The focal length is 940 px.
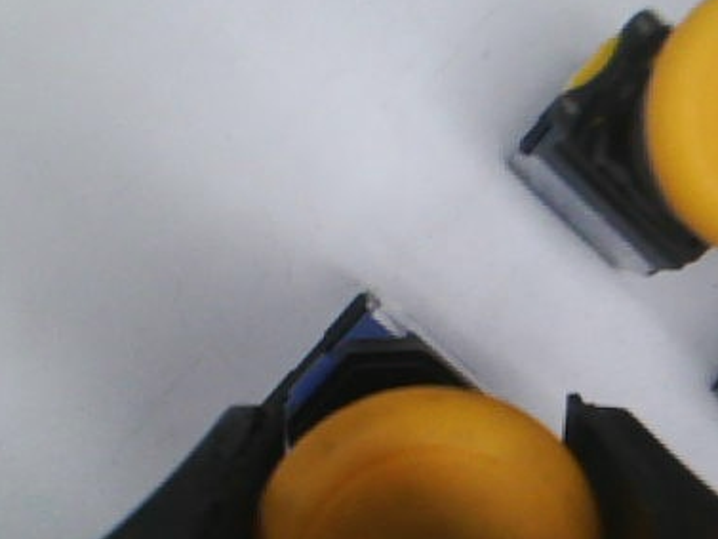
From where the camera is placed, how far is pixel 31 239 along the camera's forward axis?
0.611 ft

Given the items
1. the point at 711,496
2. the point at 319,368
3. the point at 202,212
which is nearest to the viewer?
the point at 711,496

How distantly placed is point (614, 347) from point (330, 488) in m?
0.117

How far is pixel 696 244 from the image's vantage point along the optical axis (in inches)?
6.21

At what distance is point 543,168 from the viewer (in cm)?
17.3

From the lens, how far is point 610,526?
0.306 ft

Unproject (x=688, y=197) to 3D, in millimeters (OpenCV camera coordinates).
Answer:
(43, -9, 120)

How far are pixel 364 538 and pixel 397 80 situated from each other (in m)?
0.117

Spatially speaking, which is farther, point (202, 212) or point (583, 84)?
point (202, 212)

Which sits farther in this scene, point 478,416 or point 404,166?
point 404,166

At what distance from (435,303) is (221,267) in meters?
0.044

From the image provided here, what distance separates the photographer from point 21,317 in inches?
7.35

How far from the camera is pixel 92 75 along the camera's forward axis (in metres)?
0.186

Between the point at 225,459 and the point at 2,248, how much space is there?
10.7cm

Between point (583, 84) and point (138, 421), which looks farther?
point (138, 421)

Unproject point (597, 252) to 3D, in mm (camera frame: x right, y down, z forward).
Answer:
(50, -4, 195)

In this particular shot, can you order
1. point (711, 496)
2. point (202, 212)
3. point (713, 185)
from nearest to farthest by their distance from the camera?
point (711, 496) < point (713, 185) < point (202, 212)

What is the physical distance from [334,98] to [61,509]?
97 mm

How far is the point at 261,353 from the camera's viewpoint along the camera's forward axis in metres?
0.191

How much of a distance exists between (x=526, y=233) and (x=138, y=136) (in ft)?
0.265

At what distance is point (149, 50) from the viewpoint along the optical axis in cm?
18.7

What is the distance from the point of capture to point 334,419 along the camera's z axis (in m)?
0.102

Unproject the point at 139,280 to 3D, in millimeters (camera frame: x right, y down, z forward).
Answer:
(-43, 2, 188)
